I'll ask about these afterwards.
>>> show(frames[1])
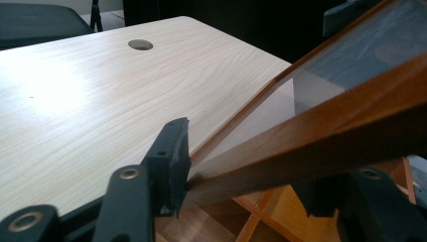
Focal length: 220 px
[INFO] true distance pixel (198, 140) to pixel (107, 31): 13.6 inches.
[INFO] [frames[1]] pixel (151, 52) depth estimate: 17.2 inches.
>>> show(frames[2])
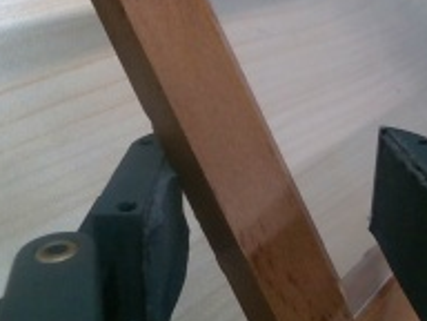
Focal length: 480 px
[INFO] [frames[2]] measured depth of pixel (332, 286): 3.5 inches.
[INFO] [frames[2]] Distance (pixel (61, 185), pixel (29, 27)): 2.7 inches.
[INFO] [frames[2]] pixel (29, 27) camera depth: 7.2 inches.
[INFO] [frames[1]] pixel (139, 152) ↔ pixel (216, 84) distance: 8.0 inches.
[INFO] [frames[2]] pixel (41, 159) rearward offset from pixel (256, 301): 2.9 inches.
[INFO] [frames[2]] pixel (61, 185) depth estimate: 6.0 inches.
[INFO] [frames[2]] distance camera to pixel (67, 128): 6.5 inches.
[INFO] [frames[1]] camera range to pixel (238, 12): 42.3 inches.
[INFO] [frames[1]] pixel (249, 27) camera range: 42.3 inches.
